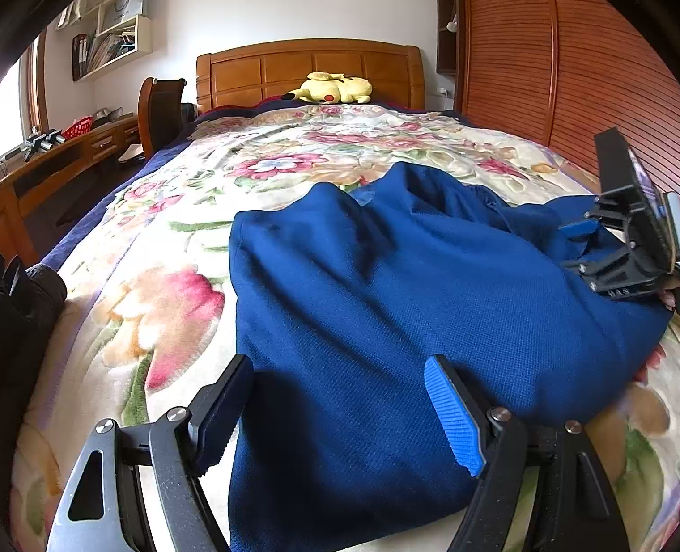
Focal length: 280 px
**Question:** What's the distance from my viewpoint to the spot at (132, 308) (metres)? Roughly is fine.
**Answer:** 0.20

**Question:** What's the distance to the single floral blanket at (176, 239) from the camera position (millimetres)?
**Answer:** 286

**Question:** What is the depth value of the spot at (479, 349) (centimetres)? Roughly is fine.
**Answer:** 12

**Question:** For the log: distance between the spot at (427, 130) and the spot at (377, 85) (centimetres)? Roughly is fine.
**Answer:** 84

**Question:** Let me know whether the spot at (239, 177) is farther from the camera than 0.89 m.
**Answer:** nope

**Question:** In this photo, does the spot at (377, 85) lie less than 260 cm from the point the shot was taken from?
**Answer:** yep

